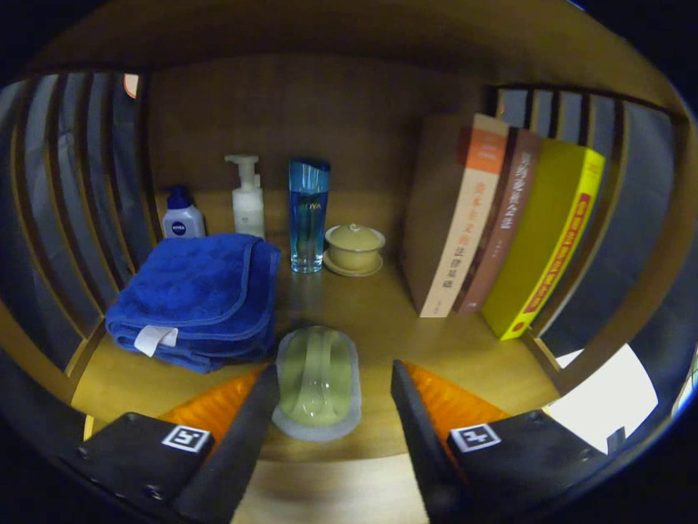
At what distance from the camera does the blue towel at column 198, row 301 appear? -> 22.7 centimeters
What's the depth of the pale green case at column 318, row 380 in this frame? -> 17.8 centimeters
How far is the wooden countertop at column 377, row 318 from me, looking through this camera? -> 32.1 centimeters
how about the spot at column 323, row 282, is it farther than 20 centimeters from the camera
Yes or no? -> Yes
